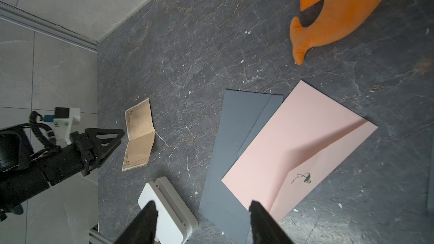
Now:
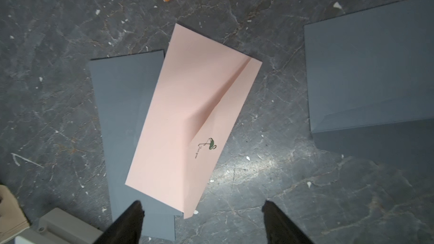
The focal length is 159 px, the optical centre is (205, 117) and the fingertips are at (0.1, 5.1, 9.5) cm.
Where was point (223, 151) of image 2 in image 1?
[315, 188]
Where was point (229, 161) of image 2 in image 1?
[319, 200]
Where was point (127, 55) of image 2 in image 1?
[253, 92]
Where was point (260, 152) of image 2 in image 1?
[355, 205]
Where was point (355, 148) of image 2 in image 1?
out of view
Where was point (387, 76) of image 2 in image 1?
out of view
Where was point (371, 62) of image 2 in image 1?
out of view
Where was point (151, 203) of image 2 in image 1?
[235, 204]
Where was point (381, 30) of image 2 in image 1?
out of view
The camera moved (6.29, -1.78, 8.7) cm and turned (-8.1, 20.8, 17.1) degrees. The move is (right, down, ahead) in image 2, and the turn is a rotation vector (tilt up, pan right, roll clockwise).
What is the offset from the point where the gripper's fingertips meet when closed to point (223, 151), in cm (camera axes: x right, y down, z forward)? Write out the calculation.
In image 1: (315, 188)
Lens distortion: small
Without the rotation = (315, 188) rotated by (8.1, -20.8, -17.1) degrees = (252, 133)
Shift in x = 252 - 223 = 29 px
Pixels from centre = 252 - 205 = 47 px
Depth = (focal length · move right - pixels from centre · move ahead) / shift = (159 · 6.29 - 47 · 8.7) / 29 = (1000.11 - 408.9) / 29 = 591.21 / 29 = 20.4 cm
Right of the camera ≈ 2.2 cm
Down from the camera ≈ 4.0 cm
Offset = (right, down, depth) - fingertips = (2.2, 4.0, 20.4) - (0.1, 5.1, 9.5) = (2.1, -1.1, 10.9) cm
Between the fingers? no
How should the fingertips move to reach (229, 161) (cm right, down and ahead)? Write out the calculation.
In image 1: (319, 200)
Lens distortion: small
Without the rotation = (319, 200) rotated by (8.1, -20.8, -17.1) degrees = (256, 141)
Shift in x = 256 - 229 = 27 px
Pixels from centre = 256 - 205 = 51 px
Depth = (focal length · move right - pixels from centre · move ahead) / shift = (159 · 6.29 - 51 · 8.7) / 27 = (1000.11 - 443.7) / 27 = 556.41 / 27 = 20.6 cm
Right of the camera ≈ 3.1 cm
Down from the camera ≈ 5.3 cm
Offset = (right, down, depth) - fingertips = (3.1, 5.3, 20.6) - (0.1, 5.1, 9.5) = (3.0, 0.2, 11.1) cm
Between the fingers? no
